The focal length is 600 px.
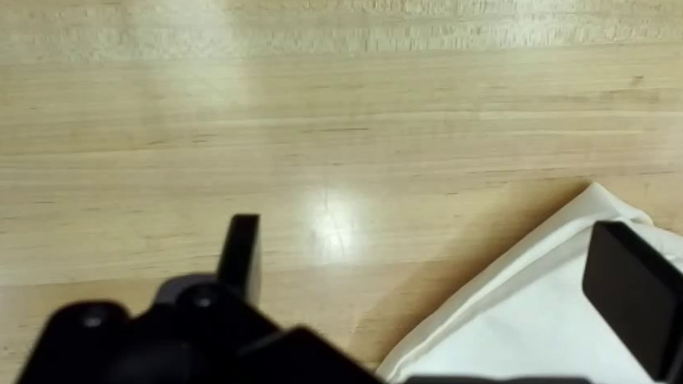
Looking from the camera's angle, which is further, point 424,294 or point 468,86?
point 424,294

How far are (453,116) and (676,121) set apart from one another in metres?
0.13

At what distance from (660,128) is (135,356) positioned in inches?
13.07

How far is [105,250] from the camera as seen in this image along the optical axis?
1.107ft

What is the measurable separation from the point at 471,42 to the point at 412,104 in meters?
0.04

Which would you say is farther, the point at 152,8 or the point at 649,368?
the point at 152,8

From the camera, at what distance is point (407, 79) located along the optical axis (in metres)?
0.32

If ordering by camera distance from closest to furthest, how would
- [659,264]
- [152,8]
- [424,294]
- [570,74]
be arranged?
[659,264]
[152,8]
[570,74]
[424,294]

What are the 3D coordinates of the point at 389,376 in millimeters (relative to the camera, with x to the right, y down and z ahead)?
(28, 110, 361)

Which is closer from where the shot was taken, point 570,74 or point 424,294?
point 570,74

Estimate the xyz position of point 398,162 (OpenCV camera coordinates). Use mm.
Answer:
(32, -17, 337)

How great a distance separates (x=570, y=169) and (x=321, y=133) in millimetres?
147

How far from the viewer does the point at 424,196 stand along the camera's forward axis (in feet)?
1.14

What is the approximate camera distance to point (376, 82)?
0.32 meters

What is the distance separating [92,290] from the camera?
1.141 ft

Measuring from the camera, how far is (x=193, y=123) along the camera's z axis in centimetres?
31.2

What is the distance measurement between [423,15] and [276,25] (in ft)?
0.24

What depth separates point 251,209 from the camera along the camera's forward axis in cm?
33.9

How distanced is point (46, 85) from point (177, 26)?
0.07 meters

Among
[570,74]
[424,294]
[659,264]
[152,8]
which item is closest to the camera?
[659,264]

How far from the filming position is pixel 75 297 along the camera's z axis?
348 mm

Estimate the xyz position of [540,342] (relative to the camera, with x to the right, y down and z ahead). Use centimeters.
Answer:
(11.1, 8.4, 34.2)

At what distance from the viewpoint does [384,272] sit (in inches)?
14.52
